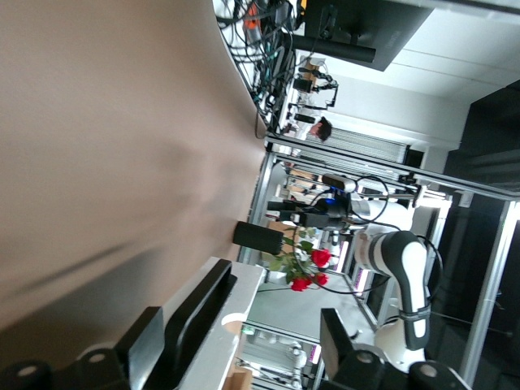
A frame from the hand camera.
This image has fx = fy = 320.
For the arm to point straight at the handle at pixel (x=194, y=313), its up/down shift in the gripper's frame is 4 centimetres down.
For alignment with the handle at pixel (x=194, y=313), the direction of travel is left.
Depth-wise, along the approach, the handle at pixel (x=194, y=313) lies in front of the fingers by 8 centimetres.
